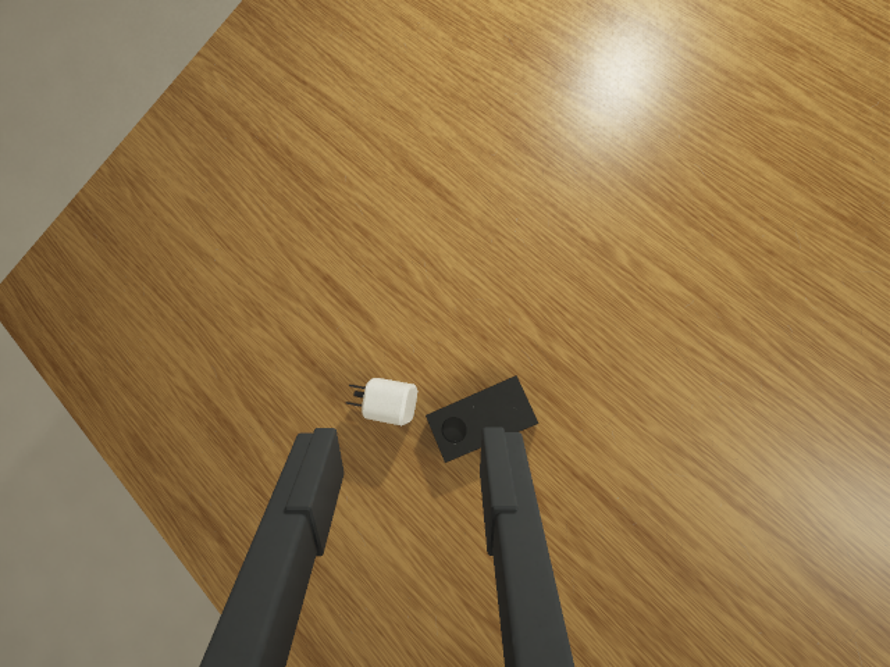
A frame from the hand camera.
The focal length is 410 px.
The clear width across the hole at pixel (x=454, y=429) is 0.018 m.
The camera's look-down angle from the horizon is 78 deg.
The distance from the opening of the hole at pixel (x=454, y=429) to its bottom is 0.005 m.
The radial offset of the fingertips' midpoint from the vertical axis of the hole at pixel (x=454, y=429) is 0.019 m.
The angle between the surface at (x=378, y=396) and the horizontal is 3 deg.
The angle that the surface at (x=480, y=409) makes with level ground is 0 deg.
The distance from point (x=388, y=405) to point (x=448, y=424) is 0.046 m.
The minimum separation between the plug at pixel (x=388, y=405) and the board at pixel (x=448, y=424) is 0.012 m.
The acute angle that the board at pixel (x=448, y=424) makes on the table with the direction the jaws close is 23 deg.
